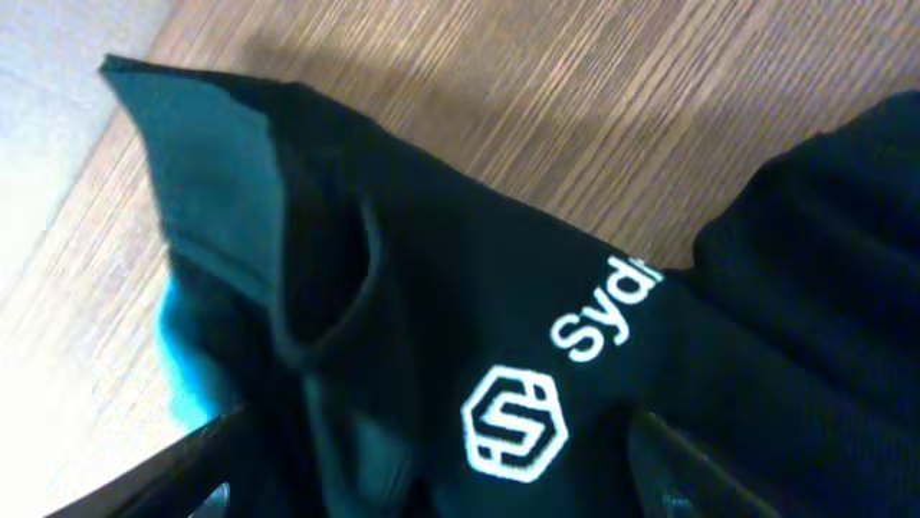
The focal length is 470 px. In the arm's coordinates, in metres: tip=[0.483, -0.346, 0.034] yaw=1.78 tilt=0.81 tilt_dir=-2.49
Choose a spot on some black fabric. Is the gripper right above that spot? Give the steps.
Black fabric: pixel (413, 282)
Where the gripper would land: (518, 419)
Offset right in the picture ≈ -0.018 m
Offset up in the picture ≈ 0.036 m
Picture right, in the arm's axes = (cos(yaw), sin(yaw)) = (cos(1.78), sin(1.78)) = (-0.208, 0.978)
Picture up, in the arm's axes = (-sin(yaw), cos(yaw)) = (-0.978, -0.208)
Move = offset right × picture right + offset up × picture up = -0.018 × (-0.208, 0.978) + 0.036 × (-0.978, -0.208) = (-0.031, -0.025) m
New position = tip + move = (0.483, -0.346) + (-0.031, -0.025) = (0.452, -0.371) m
Length of the move = √((-0.031)² + (-0.025)²) = 0.040 m
Lined up (within 0.02 m)? 0.040 ≥ 0.02, so no
